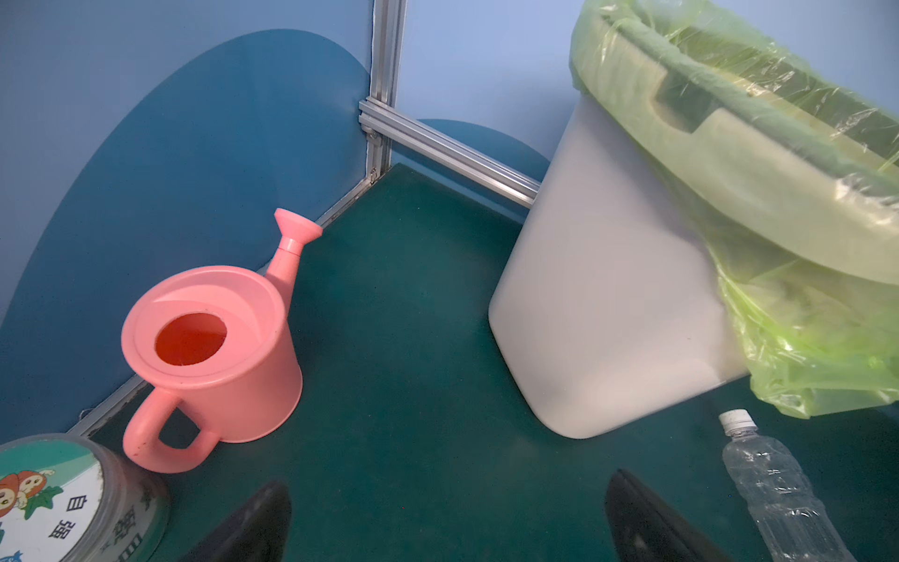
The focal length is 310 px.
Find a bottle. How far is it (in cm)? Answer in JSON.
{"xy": [797, 529], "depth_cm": 31.1}
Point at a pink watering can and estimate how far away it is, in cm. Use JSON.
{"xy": [204, 371], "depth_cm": 19.7}
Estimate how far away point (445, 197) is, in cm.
54.4
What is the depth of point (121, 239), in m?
0.26
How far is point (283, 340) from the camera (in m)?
0.23
